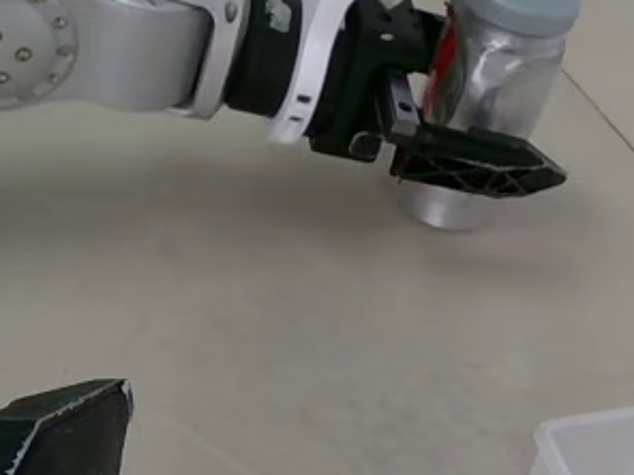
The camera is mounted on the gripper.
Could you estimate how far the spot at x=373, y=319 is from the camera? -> The camera is 34.5 cm from the spot at x=373, y=319.
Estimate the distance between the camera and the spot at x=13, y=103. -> Roughly 30.1 cm from the viewpoint.
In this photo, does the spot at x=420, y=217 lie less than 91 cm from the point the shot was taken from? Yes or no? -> Yes
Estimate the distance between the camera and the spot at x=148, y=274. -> Depth: 34.0 cm.
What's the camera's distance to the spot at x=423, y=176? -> I'd estimate 35.3 cm.
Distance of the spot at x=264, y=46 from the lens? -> The spot at x=264, y=46 sits about 31.3 cm away.
